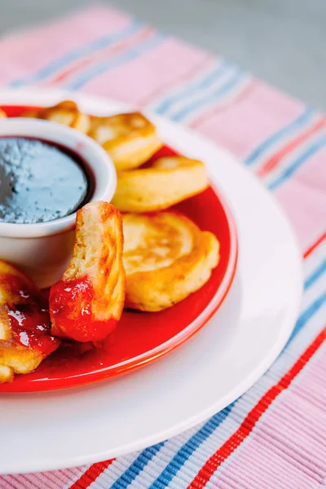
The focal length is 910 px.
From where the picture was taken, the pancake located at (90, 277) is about 40.0 cm away.
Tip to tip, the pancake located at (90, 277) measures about 6.3 cm.
